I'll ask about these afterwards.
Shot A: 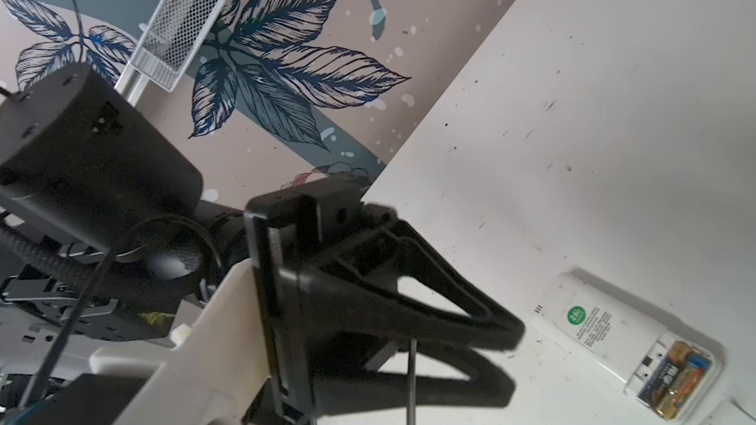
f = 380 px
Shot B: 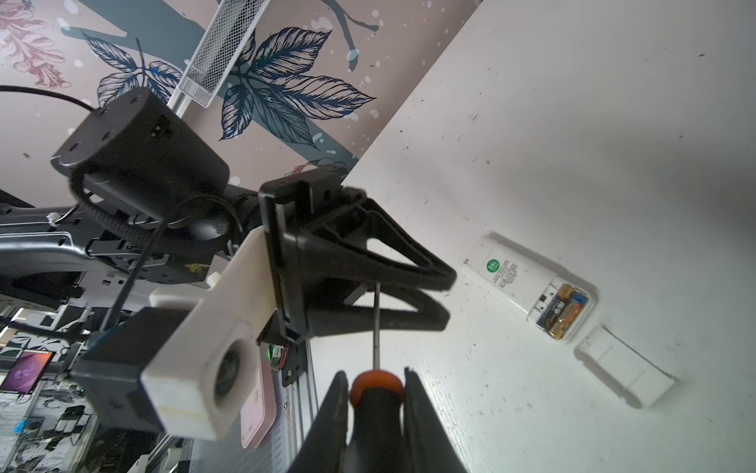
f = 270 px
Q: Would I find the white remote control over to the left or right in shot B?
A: right
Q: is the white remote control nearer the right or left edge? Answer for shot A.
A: right
